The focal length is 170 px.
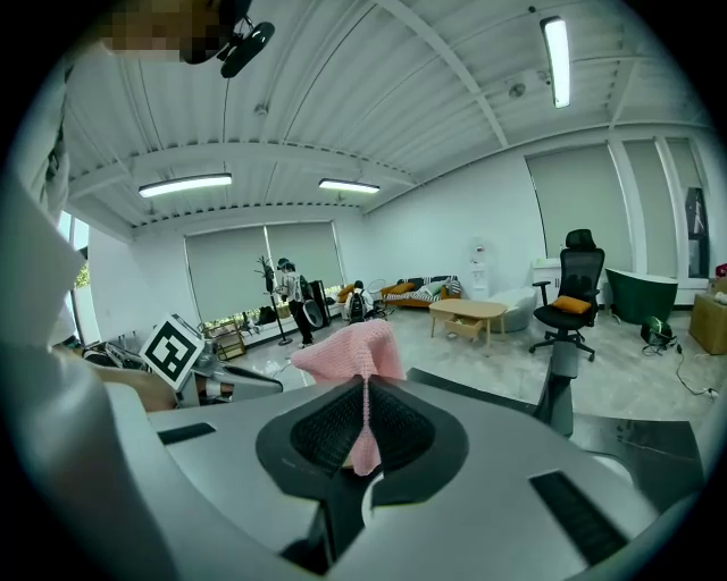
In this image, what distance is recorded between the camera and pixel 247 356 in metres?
2.642

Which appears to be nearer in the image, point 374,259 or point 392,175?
point 392,175

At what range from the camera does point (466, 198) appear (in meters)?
2.675

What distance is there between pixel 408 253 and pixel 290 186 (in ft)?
9.522

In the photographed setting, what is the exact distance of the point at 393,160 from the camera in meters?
2.533

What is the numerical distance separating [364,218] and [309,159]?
291.4cm

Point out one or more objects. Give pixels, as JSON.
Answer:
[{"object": "cloth", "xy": [350, 354]}]

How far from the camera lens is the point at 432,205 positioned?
10.612 feet

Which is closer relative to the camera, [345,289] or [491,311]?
[491,311]

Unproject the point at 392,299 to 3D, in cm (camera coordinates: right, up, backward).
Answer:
(56.3, -16.5, -383.5)

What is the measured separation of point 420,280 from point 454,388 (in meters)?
3.558

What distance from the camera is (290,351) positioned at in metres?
2.696

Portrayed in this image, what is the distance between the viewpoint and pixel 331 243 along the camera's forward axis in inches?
166.87

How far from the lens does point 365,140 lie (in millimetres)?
1917

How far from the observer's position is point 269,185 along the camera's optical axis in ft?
8.135

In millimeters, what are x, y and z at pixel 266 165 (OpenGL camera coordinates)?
(-1462, 1835, -1926)

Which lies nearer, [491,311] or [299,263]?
[491,311]

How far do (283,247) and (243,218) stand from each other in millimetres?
1064
